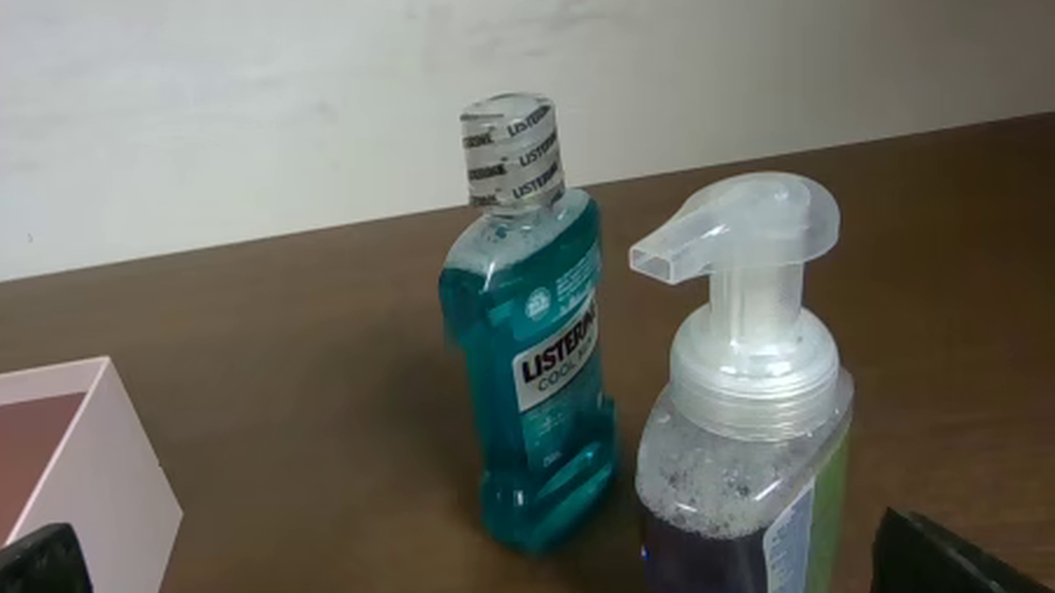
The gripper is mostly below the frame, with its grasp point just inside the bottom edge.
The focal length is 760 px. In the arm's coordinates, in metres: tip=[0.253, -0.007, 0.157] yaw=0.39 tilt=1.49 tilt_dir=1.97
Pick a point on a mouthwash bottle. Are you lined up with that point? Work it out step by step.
Mouthwash bottle: pixel (516, 285)
Spot straight below the gripper: below the image
Offset right in the image ≈ 0.013 m
Offset up in the image ≈ 0.153 m
Image right, in the arm's axes = (cos(yaw), sin(yaw)) = (cos(0.39), sin(0.39)) = (0.925, 0.380)
Image up, in the arm's axes = (-sin(yaw), cos(yaw)) = (-0.380, 0.925)
Move = offset right × image right + offset up × image up = 0.013 × (0.925, 0.380) + 0.153 × (-0.380, 0.925) = (-0.046, 0.146) m
Goal = tip + move = (0.253, -0.007) + (-0.046, 0.146) = (0.207, 0.139) m
Distance to move = √((-0.046)² + 0.146²) = 0.153 m
Lined up (within 0.02 m)? 0.153 ≥ 0.02, so no
